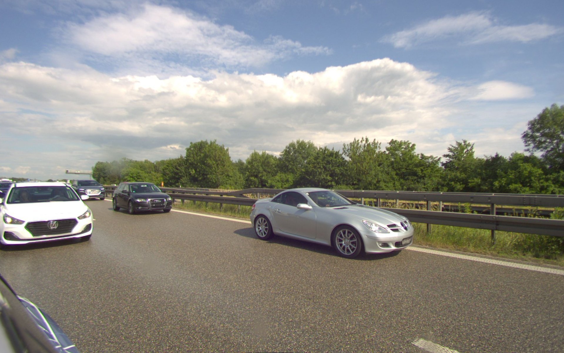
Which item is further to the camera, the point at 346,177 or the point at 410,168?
the point at 346,177

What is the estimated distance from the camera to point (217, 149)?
64.0 meters

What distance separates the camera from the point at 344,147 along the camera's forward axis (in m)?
40.1

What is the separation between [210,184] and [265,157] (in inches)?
767

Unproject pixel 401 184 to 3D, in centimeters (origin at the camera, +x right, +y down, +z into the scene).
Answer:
(1468, 101, 3483)

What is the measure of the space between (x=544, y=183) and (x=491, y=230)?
934 inches

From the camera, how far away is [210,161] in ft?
209

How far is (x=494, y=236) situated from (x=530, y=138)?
91.0 feet

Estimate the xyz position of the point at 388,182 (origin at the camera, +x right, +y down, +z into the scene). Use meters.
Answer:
(13.47, 0.80, 35.63)

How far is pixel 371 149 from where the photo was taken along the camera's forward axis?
39219 millimetres

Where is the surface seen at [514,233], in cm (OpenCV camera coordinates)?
(551, 131, 682)

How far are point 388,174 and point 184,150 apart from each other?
2015 inches

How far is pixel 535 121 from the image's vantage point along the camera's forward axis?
85.3 ft

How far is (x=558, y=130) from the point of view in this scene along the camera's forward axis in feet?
77.9

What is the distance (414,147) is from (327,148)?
15.7m

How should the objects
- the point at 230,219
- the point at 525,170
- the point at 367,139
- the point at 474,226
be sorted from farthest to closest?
the point at 367,139
the point at 525,170
the point at 230,219
the point at 474,226

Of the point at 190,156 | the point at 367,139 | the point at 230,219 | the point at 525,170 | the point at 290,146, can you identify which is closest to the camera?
the point at 230,219

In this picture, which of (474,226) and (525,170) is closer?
(474,226)

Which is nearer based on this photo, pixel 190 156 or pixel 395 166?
pixel 395 166

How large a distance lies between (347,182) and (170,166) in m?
53.5

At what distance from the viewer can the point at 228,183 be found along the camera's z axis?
65.3 metres

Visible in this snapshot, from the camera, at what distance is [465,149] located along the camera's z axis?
40.3m

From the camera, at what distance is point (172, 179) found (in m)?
70.4
